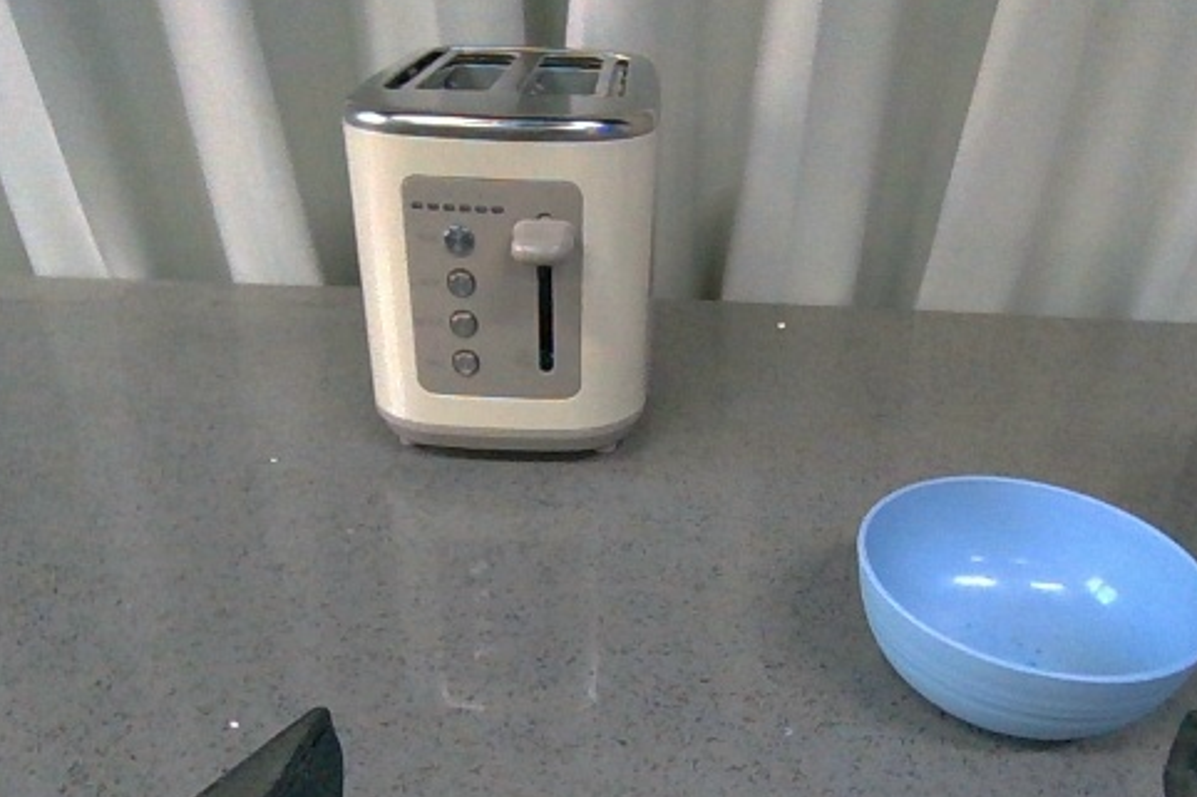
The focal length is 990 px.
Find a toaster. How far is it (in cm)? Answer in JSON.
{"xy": [500, 162], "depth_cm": 44.5}
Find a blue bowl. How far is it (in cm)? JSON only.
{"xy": [1046, 616], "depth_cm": 42.1}
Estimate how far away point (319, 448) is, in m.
0.553
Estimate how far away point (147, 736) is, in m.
0.357
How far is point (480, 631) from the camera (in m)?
0.417
